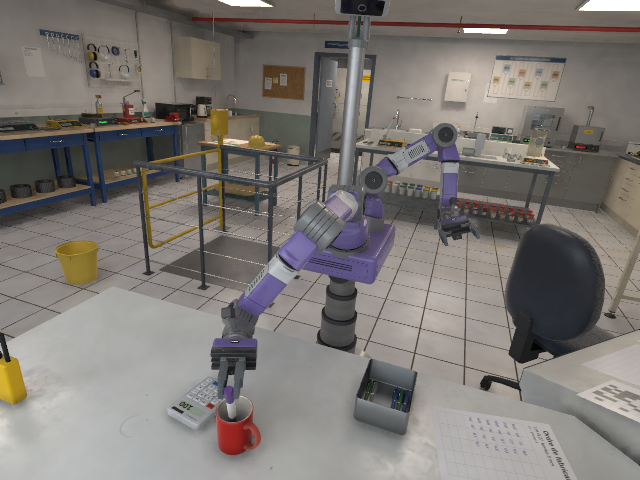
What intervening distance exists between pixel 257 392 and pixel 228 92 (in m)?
7.810

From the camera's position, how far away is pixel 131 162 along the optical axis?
585.7 centimetres

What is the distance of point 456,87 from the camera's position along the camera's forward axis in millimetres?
6529

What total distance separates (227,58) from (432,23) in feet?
14.210

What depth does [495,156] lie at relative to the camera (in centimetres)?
462.6

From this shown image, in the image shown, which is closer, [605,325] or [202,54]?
[605,325]

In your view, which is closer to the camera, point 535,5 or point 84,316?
point 84,316

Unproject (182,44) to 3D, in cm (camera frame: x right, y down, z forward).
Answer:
(-217.1, -308.7, 617.6)

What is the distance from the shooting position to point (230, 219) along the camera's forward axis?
458.4cm

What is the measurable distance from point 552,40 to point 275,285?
7.017 metres

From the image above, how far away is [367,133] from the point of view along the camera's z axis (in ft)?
22.457

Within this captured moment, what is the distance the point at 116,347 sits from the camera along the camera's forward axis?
3.761 feet

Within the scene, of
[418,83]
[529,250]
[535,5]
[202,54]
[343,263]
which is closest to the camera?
[343,263]

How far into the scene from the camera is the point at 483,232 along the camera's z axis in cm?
480.0

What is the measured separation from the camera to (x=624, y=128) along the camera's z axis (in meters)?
6.059

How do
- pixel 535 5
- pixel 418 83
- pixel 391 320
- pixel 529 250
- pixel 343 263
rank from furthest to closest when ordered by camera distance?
pixel 418 83
pixel 535 5
pixel 391 320
pixel 529 250
pixel 343 263

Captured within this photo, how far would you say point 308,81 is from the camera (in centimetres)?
748.2

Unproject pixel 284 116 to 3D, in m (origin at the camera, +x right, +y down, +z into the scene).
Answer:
(-0.714, -2.484, 7.867)

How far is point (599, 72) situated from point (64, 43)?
7.372 m

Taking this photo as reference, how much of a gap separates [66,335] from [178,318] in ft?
1.049

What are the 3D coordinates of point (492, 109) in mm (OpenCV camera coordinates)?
(2904, -2197, 6585)

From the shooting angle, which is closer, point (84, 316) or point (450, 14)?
point (84, 316)

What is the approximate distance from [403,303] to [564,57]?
544.2cm
